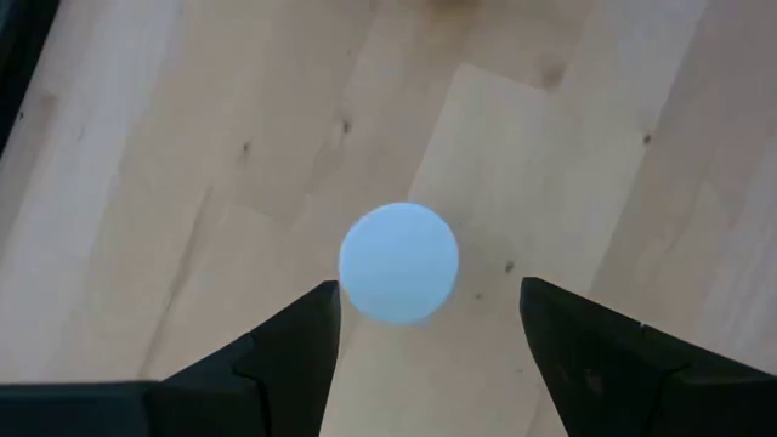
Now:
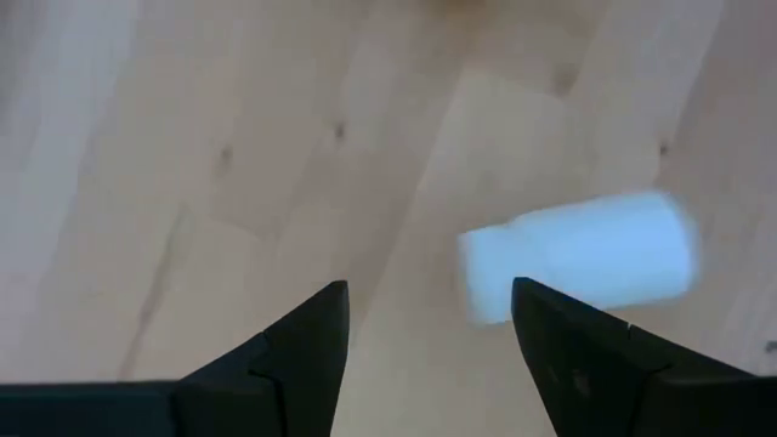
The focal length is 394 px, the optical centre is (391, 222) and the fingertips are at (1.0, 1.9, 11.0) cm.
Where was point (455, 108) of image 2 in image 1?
[451, 102]
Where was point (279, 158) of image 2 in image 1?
[293, 151]
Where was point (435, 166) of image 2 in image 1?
[431, 156]
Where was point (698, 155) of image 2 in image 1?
[680, 145]
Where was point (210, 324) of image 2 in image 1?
[231, 303]
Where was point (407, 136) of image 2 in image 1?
[406, 128]
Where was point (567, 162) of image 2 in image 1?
[554, 151]
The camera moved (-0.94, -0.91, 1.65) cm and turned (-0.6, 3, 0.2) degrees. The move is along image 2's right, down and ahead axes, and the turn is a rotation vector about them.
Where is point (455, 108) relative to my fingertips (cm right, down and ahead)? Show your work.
Same point in image 1: (451, 102)
Lens distortion: small
With the camera's turn undone = (451, 102) rotated by (0.6, -3, -0.2) degrees = (430, 98)
Shift in x = 430 - 455 = -25 px
Pixels from centre = 430 - 391 = 39 px
Depth = (focal length * move right - pixels from centre * move ahead) / shift = (394 * (-0.94) - 39 * 1.65) / (-25) = (-370.36 - 64.35) / (-25) = -434.71 / (-25) = 17.4 cm
Right of the camera = (x - centre x) * depth / focal length = (455 - 391) * 17.4 / 394 = 2.8 cm
Down from the camera = (y - centre y) * depth / focal length = (108 - 222) * 17.4 / 394 = -5.0 cm
Offset = (right, down, depth) - fingertips = (2.8, -5.0, 17.4) - (1.0, 1.9, 11.0) = (1.8, -6.9, 6.4) cm
Is that point where the fingertips would close? no
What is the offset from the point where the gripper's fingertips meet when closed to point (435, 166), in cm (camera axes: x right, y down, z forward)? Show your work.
Same point in image 1: (431, 156)
Lens distortion: small
With the camera's turn undone = (431, 156) rotated by (0.6, -3, -0.2) degrees = (410, 152)
Shift in x = 410 - 435 = -25 px
Pixels from centre = 410 - 391 = 19 px
Depth = (focal length * move right - pixels from centre * move ahead) / shift = (394 * (-0.94) - 19 * 1.65) / (-25) = (-370.36 - 31.35) / (-25) = -401.71 / (-25) = 16.1 cm
Right of the camera = (x - centre x) * depth / focal length = (435 - 391) * 16.1 / 394 = 1.8 cm
Down from the camera = (y - centre y) * depth / focal length = (166 - 222) * 16.1 / 394 = -2.3 cm
Offset = (right, down, depth) - fingertips = (1.8, -2.3, 16.1) - (1.0, 1.9, 11.0) = (0.8, -4.2, 5.1) cm
Is that point where the fingertips would close? no
